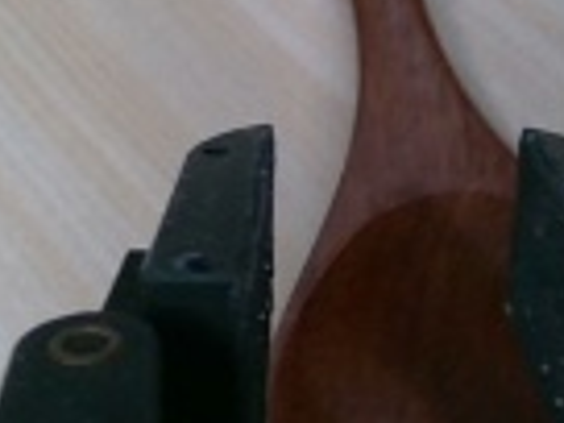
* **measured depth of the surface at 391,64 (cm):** 15
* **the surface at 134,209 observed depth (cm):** 16
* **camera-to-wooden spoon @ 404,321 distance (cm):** 13
